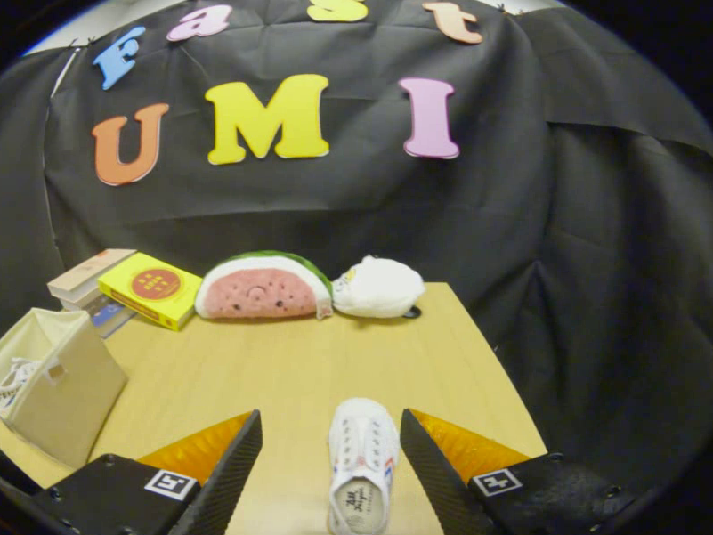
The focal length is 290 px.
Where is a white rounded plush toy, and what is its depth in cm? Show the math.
Position in the image: (377, 287)
Opposite edges: (332, 283), (424, 293)
Span in the image = sqrt((424 - 332)**2 + (293 - 283)**2) = 93 px
True span ~ 19.5 cm
Distance from the camera = focal length * true span / span in the image = 290 * 19.5 / 93 = 60.8 cm
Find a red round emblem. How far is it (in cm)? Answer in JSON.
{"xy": [149, 289], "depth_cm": 58.1}
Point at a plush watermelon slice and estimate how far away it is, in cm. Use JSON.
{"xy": [263, 287], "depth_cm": 56.6}
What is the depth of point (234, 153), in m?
0.690
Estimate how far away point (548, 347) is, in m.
0.721
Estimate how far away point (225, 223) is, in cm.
78.6
